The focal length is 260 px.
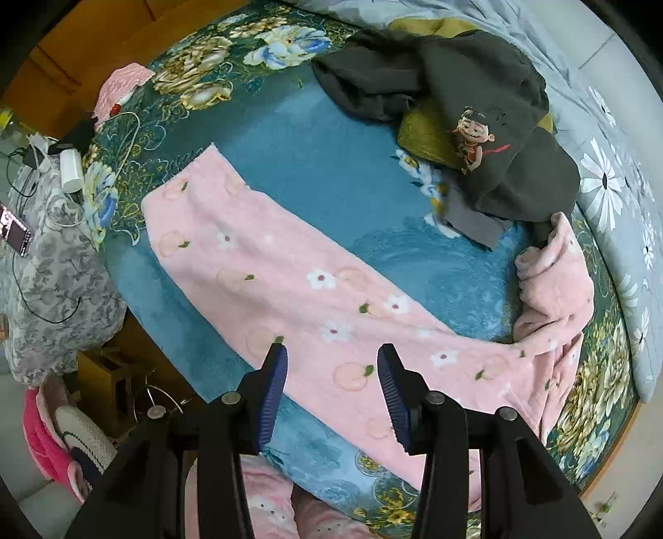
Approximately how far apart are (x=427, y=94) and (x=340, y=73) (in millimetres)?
155

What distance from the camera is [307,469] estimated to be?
12.23 inches

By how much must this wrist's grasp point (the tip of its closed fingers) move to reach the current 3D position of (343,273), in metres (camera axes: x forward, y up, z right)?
(0.195, 0.046, 0.018)

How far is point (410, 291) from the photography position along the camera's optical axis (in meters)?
0.339

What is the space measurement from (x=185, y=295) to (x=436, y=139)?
16.74 inches

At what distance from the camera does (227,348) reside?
0.322 m

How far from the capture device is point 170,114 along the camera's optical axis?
353 mm

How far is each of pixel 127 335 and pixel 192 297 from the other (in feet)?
2.368

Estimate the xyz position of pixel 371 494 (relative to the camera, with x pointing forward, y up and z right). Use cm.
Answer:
(30.7, -34.4, 6.8)

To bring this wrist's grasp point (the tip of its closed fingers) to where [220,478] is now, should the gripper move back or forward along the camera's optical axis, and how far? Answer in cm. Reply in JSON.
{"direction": "back", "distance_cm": 8.6}

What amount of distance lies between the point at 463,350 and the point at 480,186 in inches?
9.26

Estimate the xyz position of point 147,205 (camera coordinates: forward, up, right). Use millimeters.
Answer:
(326, 126, -296)

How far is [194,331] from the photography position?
12.76 inches

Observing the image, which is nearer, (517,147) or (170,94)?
(517,147)

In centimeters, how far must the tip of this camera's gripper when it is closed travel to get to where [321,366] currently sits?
20.2

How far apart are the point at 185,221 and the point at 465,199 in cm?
41.7

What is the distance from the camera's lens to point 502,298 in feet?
1.121

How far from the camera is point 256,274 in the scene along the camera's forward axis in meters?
0.324

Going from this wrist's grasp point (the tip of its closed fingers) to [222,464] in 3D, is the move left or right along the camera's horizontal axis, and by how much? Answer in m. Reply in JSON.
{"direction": "left", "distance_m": 0.027}

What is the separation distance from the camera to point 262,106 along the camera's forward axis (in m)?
0.356

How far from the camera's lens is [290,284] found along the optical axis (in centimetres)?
32.4

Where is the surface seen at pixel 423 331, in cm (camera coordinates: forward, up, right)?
(31.9, -6.5, 12.4)

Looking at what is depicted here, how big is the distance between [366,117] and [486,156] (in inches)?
7.90

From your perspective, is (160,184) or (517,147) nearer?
(517,147)
